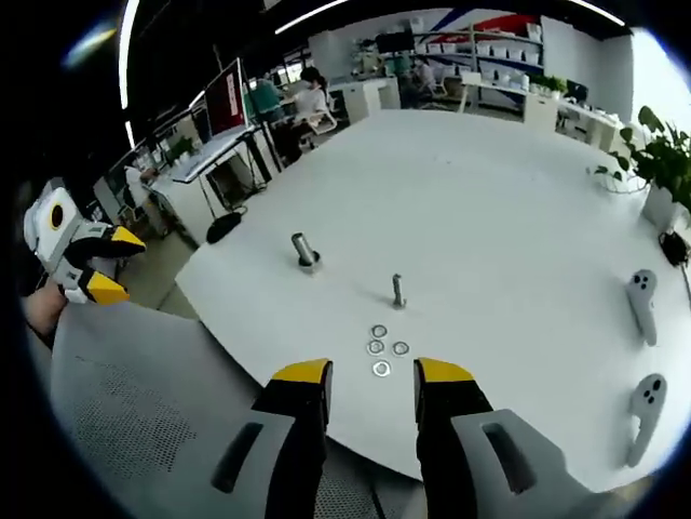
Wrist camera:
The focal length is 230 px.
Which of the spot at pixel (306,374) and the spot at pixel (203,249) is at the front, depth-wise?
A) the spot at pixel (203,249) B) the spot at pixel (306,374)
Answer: B
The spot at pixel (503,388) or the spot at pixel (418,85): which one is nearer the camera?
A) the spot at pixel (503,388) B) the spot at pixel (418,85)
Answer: A
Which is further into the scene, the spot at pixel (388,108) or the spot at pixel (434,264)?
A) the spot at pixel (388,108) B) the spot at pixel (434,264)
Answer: A
